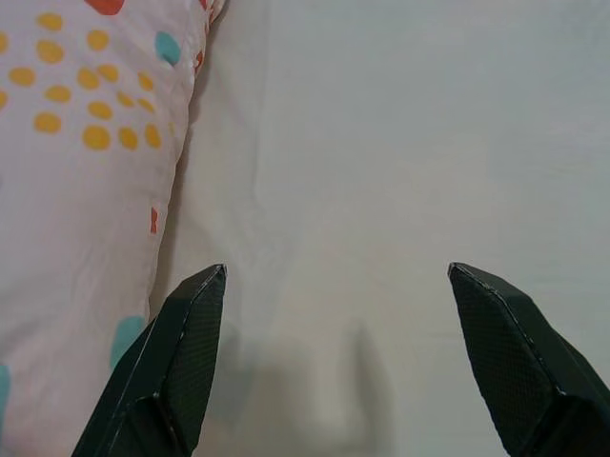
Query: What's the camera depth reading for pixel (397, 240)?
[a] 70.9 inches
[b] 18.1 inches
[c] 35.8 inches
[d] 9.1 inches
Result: d
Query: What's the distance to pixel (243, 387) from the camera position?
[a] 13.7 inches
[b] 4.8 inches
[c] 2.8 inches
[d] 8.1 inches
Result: d
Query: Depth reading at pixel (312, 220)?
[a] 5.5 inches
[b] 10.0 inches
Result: b
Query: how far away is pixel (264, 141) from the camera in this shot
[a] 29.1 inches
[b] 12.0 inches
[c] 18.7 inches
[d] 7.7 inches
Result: b
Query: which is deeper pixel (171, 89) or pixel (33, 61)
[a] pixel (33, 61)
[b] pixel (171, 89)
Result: b
